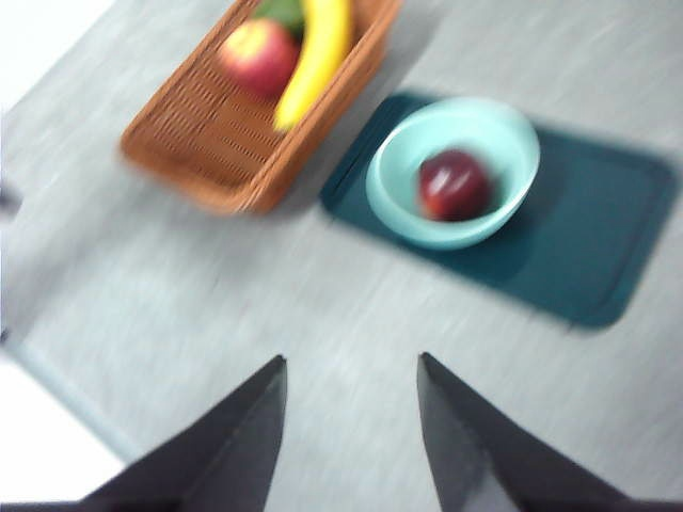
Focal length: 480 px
depth of the point at column 74, row 73 roughly 68.9cm
Depth estimate for the point at column 273, row 382, please. roughly 10.5cm
Which one is closer up, the point at column 234, row 166 or the point at column 114, row 49? the point at column 234, row 166
Can you estimate how far the point at column 603, row 31 is from the point at column 234, row 166? roughly 37.9cm
does the camera sit more than 20cm from the point at column 603, row 31 yes
i need the depth for the point at column 165, row 369 roughly 42.1cm
